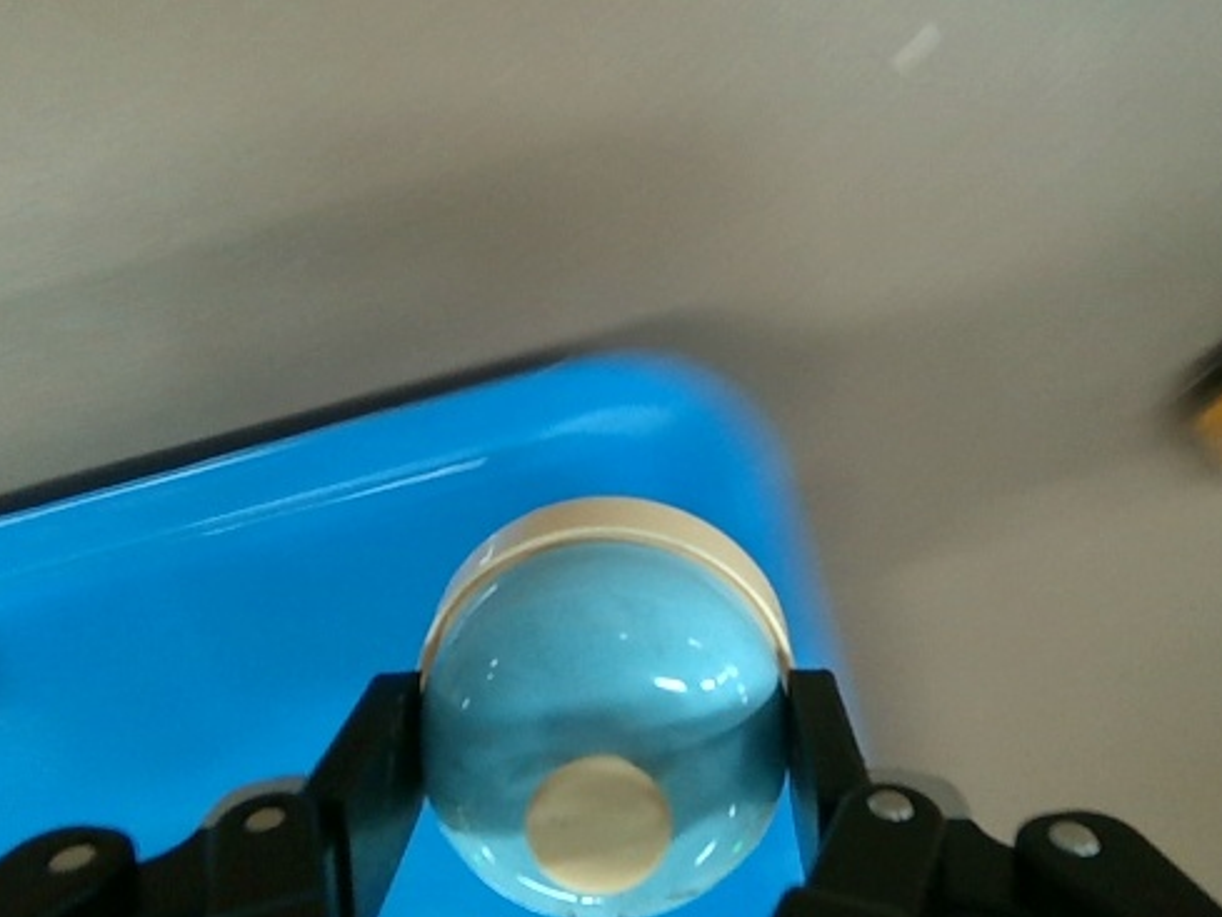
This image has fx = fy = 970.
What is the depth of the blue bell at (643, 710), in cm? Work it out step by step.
Actual size ~ 5.4 cm
Endpoints: (423, 710), (785, 710)
Apparent size = 785 - 423 = 362 px
Depth = focal length * actual size / apparent size = 970 * 5.4 / 362 = 14.5 cm
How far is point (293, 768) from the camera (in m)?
0.27
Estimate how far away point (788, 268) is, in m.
0.23
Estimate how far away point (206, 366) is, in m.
0.23
